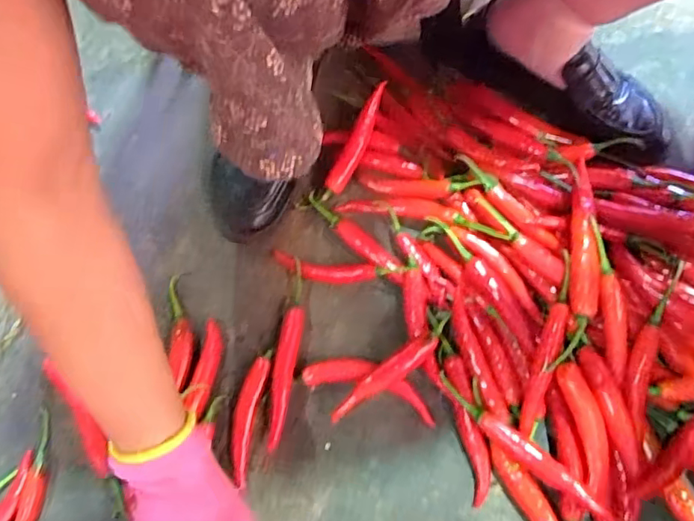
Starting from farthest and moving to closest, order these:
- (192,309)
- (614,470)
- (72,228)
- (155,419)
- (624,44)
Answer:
(624,44) > (192,309) > (614,470) > (155,419) > (72,228)

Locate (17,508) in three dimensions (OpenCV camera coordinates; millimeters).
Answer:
(-285, 213, 499)

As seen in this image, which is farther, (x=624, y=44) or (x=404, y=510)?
(x=624, y=44)

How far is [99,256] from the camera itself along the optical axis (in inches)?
12.73

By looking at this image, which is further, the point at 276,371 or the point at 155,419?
the point at 276,371

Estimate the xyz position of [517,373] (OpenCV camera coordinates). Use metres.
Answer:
(0.151, 0.099, 0.510)

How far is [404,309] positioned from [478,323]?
69mm

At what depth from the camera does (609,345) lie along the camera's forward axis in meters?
0.49

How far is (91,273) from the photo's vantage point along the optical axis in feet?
1.05

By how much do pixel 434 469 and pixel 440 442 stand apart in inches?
0.93

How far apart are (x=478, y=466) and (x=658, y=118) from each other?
0.39 metres

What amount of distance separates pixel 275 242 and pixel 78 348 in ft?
0.88

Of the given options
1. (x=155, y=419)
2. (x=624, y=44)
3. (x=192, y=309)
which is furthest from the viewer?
(x=624, y=44)

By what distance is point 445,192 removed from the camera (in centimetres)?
54.6

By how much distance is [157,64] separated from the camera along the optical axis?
627mm

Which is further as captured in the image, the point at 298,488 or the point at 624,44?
the point at 624,44

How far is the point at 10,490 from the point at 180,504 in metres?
0.22

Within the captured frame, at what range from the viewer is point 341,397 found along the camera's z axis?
1.726 ft

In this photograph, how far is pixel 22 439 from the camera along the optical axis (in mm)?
528

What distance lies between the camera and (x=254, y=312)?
1.807ft

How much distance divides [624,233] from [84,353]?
0.46 m

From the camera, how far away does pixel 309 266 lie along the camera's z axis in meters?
0.53

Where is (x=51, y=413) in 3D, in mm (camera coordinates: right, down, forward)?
(-272, 139, 524)
